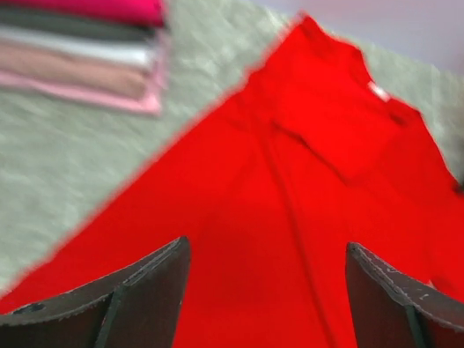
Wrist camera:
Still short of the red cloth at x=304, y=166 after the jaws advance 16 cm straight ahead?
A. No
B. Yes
B
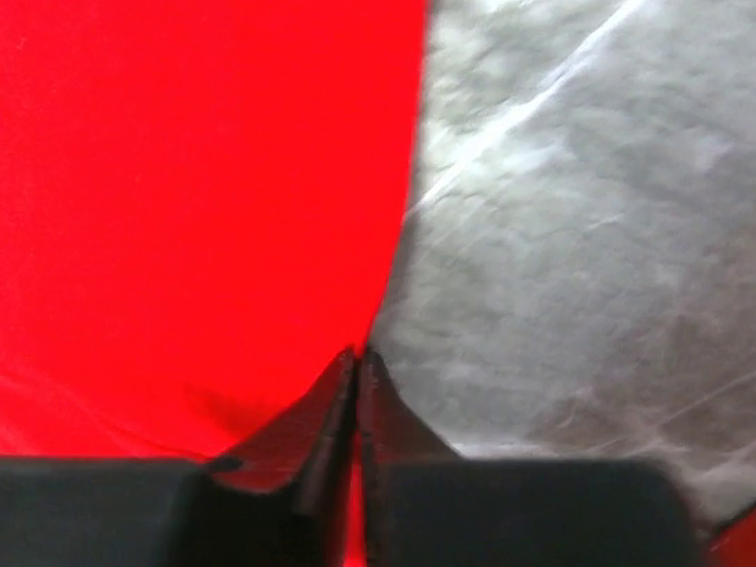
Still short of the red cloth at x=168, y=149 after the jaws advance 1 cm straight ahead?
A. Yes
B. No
A
